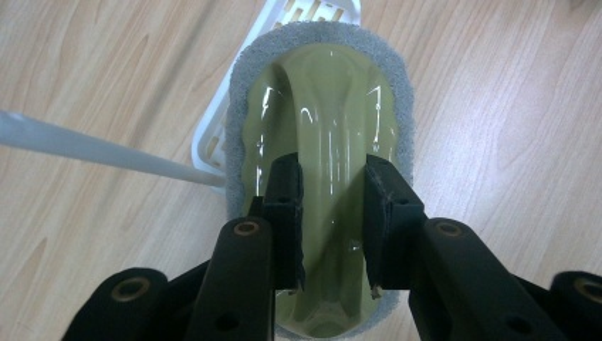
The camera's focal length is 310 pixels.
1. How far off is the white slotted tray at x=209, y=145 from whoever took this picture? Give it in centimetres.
22.1 cm.
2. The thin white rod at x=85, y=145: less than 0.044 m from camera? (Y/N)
N.
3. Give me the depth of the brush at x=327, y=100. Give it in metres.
0.096 m.
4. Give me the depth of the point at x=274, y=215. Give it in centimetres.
7.7 cm.
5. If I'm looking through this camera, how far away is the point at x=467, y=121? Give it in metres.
0.217 m.
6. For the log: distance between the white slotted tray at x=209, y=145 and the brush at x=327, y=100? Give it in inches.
5.7 in.
